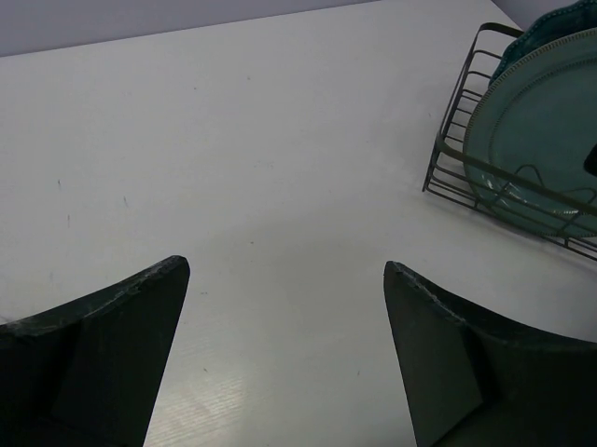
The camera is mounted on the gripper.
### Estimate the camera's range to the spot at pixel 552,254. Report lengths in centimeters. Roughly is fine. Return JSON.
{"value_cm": 44}

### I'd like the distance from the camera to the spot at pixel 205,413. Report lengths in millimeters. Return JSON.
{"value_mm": 330}

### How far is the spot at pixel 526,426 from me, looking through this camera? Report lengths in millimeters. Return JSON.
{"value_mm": 60}

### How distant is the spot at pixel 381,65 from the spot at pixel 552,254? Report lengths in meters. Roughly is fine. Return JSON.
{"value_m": 0.37}

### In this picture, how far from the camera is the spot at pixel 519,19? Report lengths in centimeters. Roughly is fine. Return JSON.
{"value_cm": 70}

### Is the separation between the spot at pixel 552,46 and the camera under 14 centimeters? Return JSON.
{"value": false}

